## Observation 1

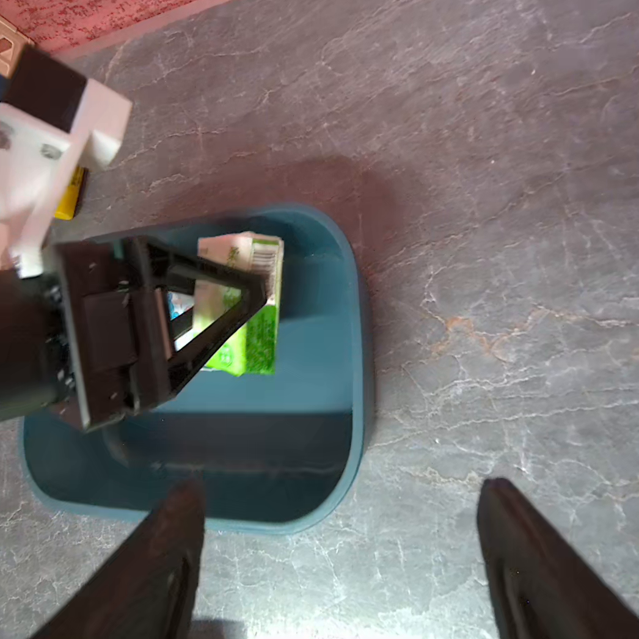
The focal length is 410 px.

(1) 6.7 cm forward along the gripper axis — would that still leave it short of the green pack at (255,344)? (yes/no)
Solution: yes
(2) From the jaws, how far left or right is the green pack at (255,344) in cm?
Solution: left: 4.6
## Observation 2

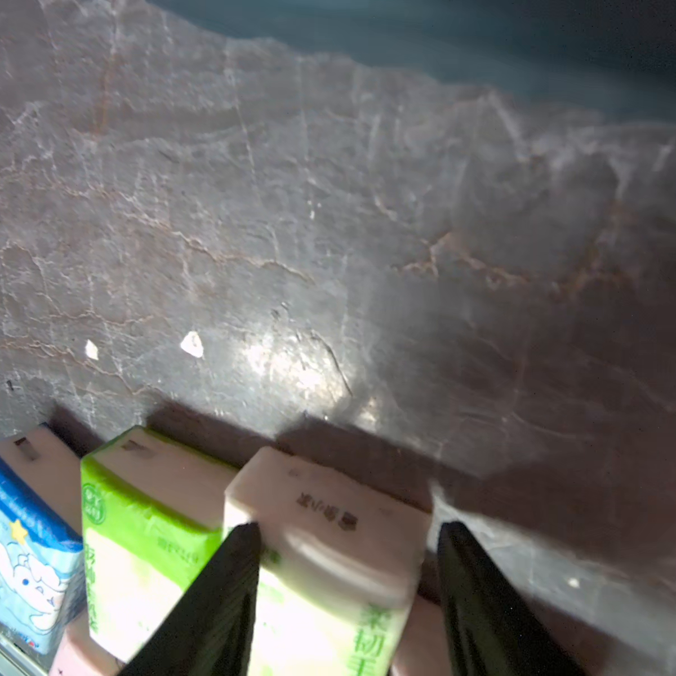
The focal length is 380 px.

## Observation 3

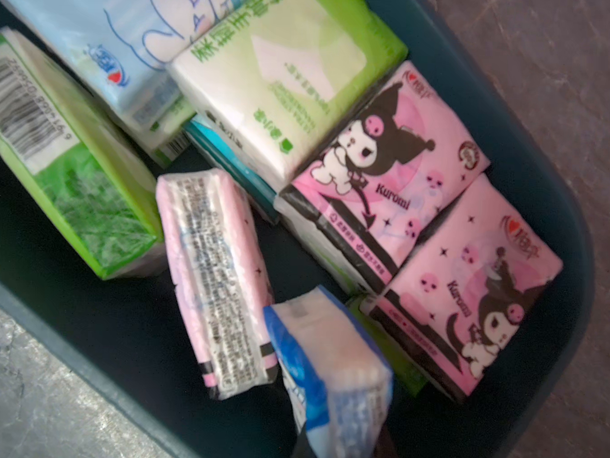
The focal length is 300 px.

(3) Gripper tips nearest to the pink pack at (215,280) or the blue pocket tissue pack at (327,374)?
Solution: blue pocket tissue pack
